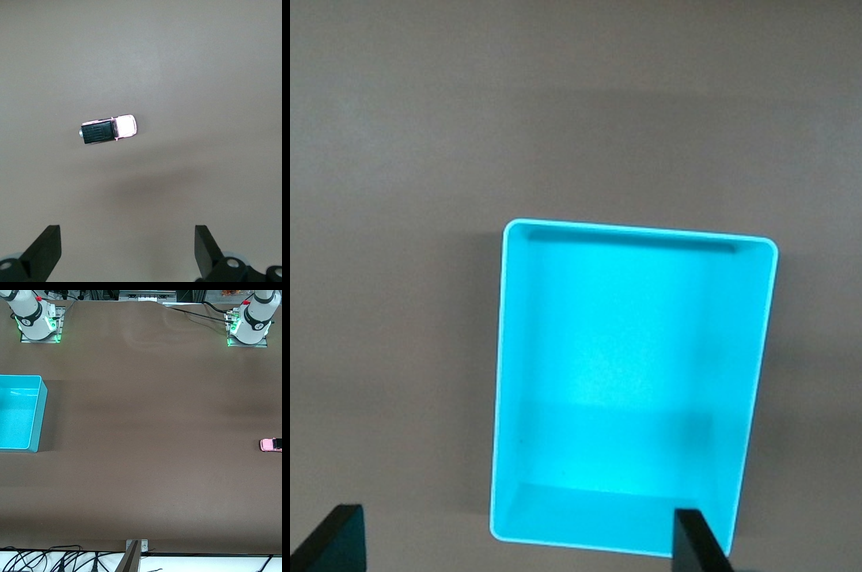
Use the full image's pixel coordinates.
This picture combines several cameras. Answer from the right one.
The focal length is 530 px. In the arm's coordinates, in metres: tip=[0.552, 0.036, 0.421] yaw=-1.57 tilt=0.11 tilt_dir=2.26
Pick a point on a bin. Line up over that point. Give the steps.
Bin: at (630, 386)
Where the gripper would land: (575, 317)
Offset right in the picture ≈ 0.058 m
Offset up in the picture ≈ -0.075 m
Picture right, in the arm's axes = (cos(yaw), sin(yaw)) = (cos(-1.57), sin(-1.57)) = (0.001, -1.000)
Picture up, in the arm's axes = (-sin(yaw), cos(yaw)) = (1.000, 0.001)
Move = offset right × picture right + offset up × picture up = 0.058 × (0.001, -1.000) + (-0.075) × (1.000, 0.001) = (-0.075, -0.058) m
Target = tip + move = (0.552, 0.036) + (-0.075, -0.058) = (0.477, -0.022) m
Distance to move = √((-0.075)² + (-0.058)²) = 0.095 m
Already lined up (within 0.02 m)? 0.095 ≥ 0.02, so no
